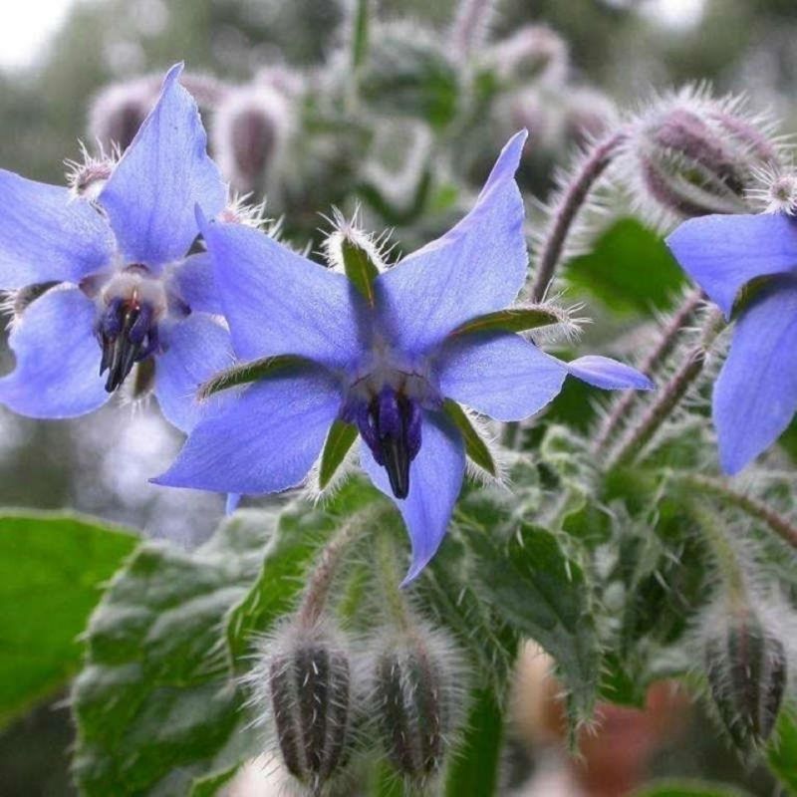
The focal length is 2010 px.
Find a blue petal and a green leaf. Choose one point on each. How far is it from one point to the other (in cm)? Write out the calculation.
Blue petal: at (460, 266), depth: about 10.0 cm
Green leaf: at (543, 604), depth: about 11.4 cm
Gap in the image plane: about 1.9 cm
Depth gap = 11.4 - 10.0 = 1.4 cm
Total distance = sqrt(gap in the image plane^2 + depth gap^2) = sqrt(1.9^2 + 1.4^2) = 2.4 cm
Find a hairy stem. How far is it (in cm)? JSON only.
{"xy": [571, 211], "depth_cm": 12.9}
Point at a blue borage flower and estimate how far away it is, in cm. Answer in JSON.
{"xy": [379, 363], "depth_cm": 10.7}
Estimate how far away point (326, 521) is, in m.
0.124
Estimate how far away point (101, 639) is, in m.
0.131
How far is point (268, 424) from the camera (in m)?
0.104
